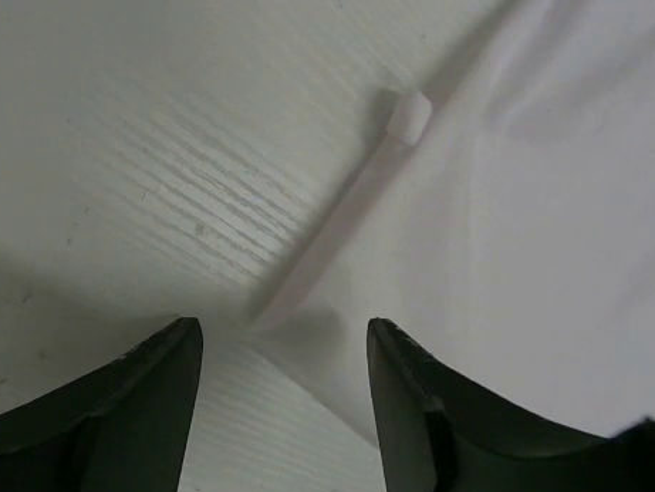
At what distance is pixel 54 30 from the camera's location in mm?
127

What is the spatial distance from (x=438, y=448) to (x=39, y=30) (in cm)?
12.3

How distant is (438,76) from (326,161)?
0.174 feet

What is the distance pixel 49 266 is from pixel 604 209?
0.725ft

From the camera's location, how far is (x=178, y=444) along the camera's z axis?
4.98 inches

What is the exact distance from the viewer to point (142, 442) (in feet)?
0.325

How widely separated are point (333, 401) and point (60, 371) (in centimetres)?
8.4

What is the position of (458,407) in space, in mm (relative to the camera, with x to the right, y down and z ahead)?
(20, 25, 85)

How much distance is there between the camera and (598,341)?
253 mm

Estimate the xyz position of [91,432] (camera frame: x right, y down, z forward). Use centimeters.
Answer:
(-3.3, 2.6, 7.6)

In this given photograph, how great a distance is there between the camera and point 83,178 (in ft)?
0.436

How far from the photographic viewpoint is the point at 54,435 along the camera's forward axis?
2.73 inches

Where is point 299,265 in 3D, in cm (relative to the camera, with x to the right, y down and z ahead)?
(-0.9, 0.6, 16.7)

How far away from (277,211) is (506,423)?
9.9 cm

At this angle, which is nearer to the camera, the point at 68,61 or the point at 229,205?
the point at 68,61

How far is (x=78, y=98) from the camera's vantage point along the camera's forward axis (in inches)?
5.15

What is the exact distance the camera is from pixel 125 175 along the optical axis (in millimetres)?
138

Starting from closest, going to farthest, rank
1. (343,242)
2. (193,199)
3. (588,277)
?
(193,199)
(343,242)
(588,277)

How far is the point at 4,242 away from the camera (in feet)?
0.409

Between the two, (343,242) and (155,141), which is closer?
(155,141)

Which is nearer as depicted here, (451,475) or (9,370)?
(451,475)

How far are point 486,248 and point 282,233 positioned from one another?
3.38 inches

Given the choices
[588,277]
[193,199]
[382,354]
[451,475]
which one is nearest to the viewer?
[451,475]
